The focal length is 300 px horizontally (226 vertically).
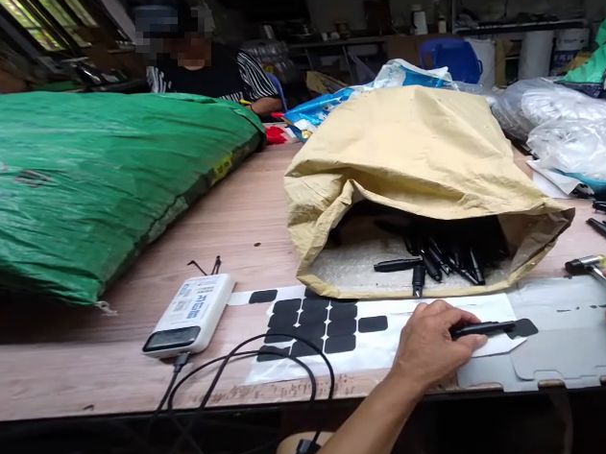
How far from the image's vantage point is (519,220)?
37.6 cm

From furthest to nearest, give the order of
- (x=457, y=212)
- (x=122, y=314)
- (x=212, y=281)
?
(x=122, y=314), (x=212, y=281), (x=457, y=212)

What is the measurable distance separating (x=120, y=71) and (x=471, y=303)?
3.470 metres

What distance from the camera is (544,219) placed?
1.048ft

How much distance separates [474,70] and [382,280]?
2587 mm

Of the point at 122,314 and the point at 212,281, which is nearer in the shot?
the point at 212,281

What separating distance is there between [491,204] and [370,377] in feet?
1.027

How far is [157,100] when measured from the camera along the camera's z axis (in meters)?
0.791

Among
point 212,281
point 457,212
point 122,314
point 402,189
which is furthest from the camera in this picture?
point 122,314

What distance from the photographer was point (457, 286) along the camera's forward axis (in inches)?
15.64

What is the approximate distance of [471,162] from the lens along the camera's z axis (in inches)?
16.87

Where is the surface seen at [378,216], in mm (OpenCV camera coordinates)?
(145, -28, 581)

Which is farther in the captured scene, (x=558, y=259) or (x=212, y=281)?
(x=212, y=281)

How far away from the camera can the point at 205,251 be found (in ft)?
2.197

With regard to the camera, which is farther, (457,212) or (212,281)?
(212,281)

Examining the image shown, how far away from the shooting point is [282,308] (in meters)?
0.484

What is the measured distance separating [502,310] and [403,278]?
15.7 centimetres

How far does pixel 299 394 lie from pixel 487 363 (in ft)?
0.713

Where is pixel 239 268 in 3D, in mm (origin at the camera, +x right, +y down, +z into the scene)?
(-99, 95, 600)

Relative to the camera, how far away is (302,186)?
0.518m

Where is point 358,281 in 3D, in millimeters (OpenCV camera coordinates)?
(83, 113, 468)

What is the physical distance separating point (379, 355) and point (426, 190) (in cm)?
29.8

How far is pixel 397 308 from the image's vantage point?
1.326 feet
